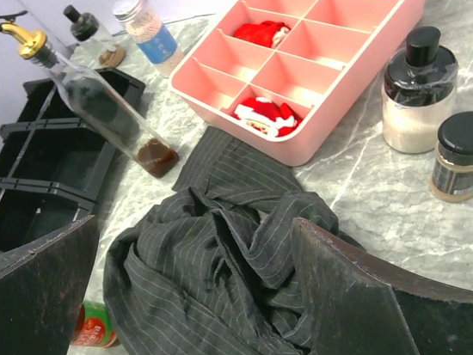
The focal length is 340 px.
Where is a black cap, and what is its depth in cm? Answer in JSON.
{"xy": [424, 39], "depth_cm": 28.2}
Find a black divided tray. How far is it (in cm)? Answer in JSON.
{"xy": [41, 185], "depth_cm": 54.0}
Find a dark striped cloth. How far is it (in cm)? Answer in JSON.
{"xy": [202, 293], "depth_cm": 39.9}
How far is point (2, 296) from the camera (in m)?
0.082
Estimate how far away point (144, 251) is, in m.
0.419
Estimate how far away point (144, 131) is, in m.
0.473
